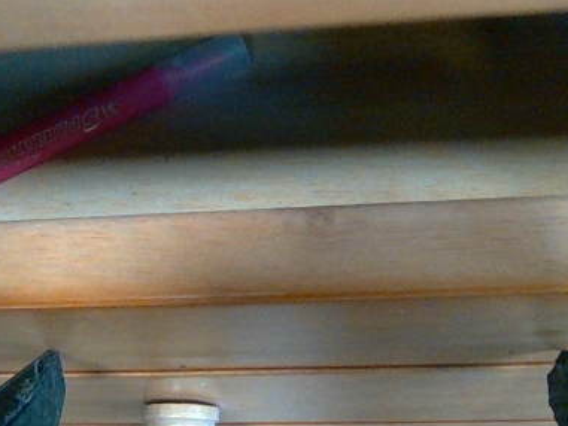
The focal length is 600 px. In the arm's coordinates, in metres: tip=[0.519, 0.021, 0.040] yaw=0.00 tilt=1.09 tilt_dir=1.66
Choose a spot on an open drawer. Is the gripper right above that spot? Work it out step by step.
Open drawer: at (246, 248)
Where the gripper would land: (293, 366)
Gap right in the image ≈ -0.004 m
Gap up in the image ≈ 0.008 m
Image right, in the arm's axes = (cos(yaw), sin(yaw)) = (cos(0.00), sin(0.00)) = (1.000, 0.000)
Image up, in the arm's axes = (-sin(yaw), cos(yaw)) = (0.000, 1.000)
Move = gap right × image right + gap up × image up = -0.004 × (1.000, 0.000) + 0.008 × (0.000, 1.000) = (-0.004, 0.008) m
Goal = tip + move = (0.519, 0.021) + (-0.004, 0.008) = (0.515, 0.029) m
Length of the move = √((-0.004)² + 0.008²) = 0.009 m
Lined up (within 0.02 m)? 0.009 < 0.02, so yes
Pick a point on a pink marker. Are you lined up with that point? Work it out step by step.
Pink marker: at (75, 121)
Where the gripper would land: (293, 366)
Gap right in the image ≈ -0.079 m
Gap up in the image ≈ 0.110 m
Image right, in the arm's axes = (cos(yaw), sin(yaw)) = (cos(0.00), sin(0.00)) = (1.000, 0.000)
Image up, in the arm's axes = (-sin(yaw), cos(yaw)) = (0.000, 1.000)
Move = gap right × image right + gap up × image up = -0.079 × (1.000, 0.000) + 0.110 × (0.000, 1.000) = (-0.079, 0.110) m
Goal = tip + move = (0.519, 0.021) + (-0.079, 0.110) = (0.440, 0.131) m
Length of the move = √((-0.079)² + 0.110²) = 0.135 m
Lined up (within 0.02 m)? 0.135 ≥ 0.02, so no
